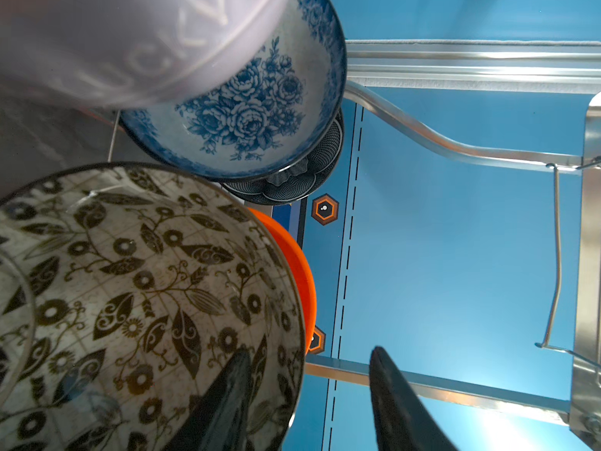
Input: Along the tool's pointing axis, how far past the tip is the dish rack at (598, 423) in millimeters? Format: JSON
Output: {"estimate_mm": 51}
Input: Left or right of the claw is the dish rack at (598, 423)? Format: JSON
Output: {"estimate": "right"}
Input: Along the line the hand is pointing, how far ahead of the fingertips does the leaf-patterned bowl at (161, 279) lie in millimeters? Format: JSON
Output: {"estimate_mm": 39}
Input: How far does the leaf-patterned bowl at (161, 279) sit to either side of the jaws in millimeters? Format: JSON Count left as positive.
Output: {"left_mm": 76}
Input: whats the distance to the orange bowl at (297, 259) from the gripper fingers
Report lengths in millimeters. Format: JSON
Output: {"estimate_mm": 65}
